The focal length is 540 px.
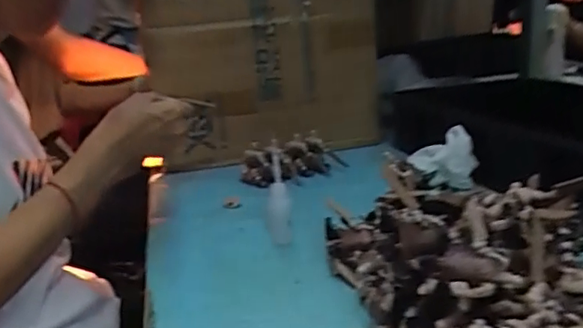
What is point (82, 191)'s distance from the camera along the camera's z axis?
573mm

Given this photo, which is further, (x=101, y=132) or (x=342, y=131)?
(x=342, y=131)

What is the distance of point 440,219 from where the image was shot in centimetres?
42.0

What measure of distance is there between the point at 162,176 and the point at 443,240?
54.5 centimetres

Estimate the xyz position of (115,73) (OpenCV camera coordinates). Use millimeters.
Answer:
(-344, -178, 1059)

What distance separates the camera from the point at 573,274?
13.25 inches

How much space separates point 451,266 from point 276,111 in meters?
0.49

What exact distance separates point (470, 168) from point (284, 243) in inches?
9.77

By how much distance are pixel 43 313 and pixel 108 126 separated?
0.22 metres

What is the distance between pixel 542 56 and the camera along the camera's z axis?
3.783ft

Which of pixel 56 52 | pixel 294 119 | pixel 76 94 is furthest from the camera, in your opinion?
pixel 76 94

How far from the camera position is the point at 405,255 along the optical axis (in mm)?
400

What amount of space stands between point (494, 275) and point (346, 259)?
181 mm

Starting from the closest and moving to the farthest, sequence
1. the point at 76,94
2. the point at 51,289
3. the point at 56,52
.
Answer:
the point at 51,289 < the point at 56,52 < the point at 76,94

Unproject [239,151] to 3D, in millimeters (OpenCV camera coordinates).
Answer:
(-78, -19, 814)

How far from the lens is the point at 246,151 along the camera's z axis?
2.574 ft

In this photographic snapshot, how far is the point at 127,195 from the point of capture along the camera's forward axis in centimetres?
104.0

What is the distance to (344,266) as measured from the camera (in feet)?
1.66

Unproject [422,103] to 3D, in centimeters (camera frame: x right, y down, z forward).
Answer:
(21.1, -9.7, 87.6)

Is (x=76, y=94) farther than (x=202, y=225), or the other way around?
(x=76, y=94)

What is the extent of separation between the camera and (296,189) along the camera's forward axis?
75.8cm

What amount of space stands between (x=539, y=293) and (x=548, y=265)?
3.5 cm

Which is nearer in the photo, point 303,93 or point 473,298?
point 473,298
